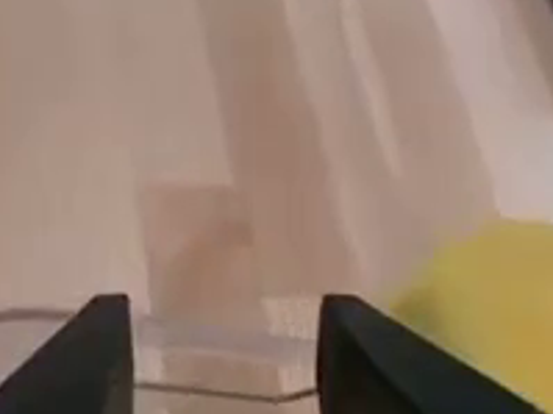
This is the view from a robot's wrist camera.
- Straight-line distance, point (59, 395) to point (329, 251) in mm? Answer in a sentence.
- The straight-line distance between point (59, 395) and point (329, 251) is 310 millimetres.
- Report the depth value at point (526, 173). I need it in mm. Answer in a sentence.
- The range from the camera to point (526, 173) is 470 millimetres.
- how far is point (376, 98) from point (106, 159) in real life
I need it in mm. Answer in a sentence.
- The distance of point (106, 159) from point (376, 98) is about 149 millimetres.
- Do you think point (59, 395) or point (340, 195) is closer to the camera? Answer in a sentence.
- Depth-wise, of point (59, 395) and point (340, 195), the nearer is point (59, 395).
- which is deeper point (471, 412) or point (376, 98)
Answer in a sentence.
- Checking point (471, 412) against point (376, 98), the farther from the camera turns out to be point (376, 98).
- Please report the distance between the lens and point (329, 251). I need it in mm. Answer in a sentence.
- Looking through the camera, point (329, 251) is about 383 millimetres away.
